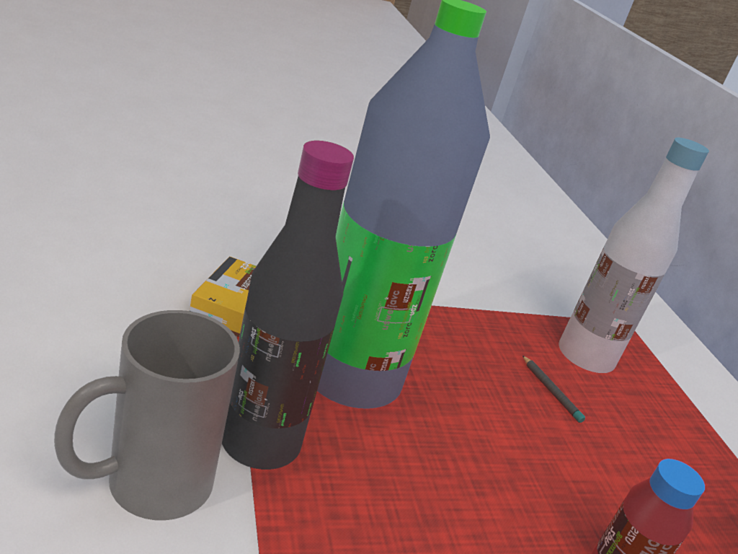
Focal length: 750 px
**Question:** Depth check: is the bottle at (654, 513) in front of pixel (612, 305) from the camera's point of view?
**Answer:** yes

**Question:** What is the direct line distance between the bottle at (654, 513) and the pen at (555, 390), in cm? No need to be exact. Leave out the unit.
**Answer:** 21

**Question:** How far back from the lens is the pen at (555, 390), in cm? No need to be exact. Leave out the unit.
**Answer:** 68

